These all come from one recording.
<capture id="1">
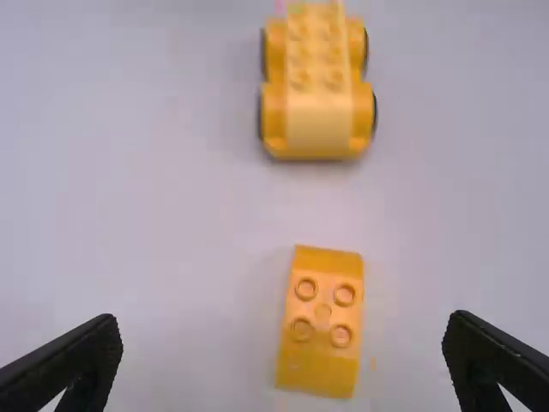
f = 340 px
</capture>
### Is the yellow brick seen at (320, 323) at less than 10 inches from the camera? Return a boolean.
true

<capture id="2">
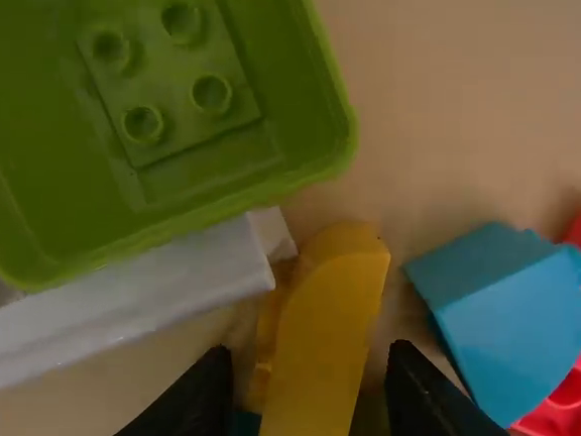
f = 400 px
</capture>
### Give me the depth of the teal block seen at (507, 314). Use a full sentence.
The scene depth at the teal block seen at (507, 314) is 3.0 inches.

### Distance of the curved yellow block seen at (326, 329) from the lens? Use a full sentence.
From where the picture was taken, the curved yellow block seen at (326, 329) is about 3.2 inches away.

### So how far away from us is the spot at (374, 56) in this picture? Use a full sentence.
Along the camera's viewing axis, the spot at (374, 56) is 3.9 inches out.

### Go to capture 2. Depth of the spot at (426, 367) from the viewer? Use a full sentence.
Looking through the camera, the spot at (426, 367) is about 3.0 inches away.

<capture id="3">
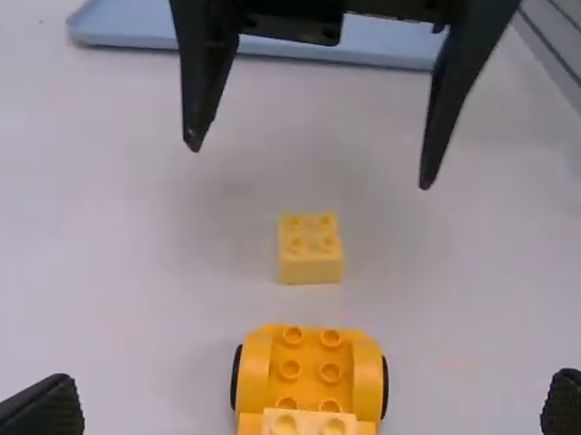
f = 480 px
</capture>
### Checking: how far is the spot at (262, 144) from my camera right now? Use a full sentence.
In camera coordinates, the spot at (262, 144) has a depth of 13.7 inches.

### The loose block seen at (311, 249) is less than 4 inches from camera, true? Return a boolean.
false

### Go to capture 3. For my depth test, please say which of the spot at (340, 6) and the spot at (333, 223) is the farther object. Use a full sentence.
Out of the spot at (340, 6) and the spot at (333, 223), the one further from the camera is the spot at (333, 223).

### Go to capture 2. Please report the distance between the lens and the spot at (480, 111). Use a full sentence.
Looking through the camera, the spot at (480, 111) is about 3.9 inches away.

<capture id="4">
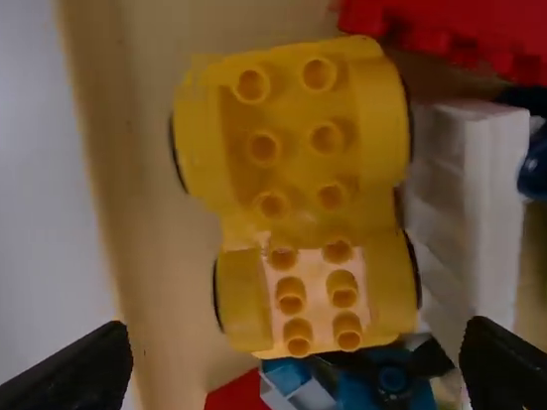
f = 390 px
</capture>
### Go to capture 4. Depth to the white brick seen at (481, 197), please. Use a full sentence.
The z-distance from the camera to the white brick seen at (481, 197) is 3.6 inches.

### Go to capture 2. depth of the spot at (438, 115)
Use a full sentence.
The spot at (438, 115) has a depth from the camera of 4.0 inches.

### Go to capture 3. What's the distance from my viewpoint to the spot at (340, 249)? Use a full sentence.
The spot at (340, 249) has a depth from the camera of 9.7 inches.

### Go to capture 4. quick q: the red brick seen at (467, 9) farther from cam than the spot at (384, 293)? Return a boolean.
false

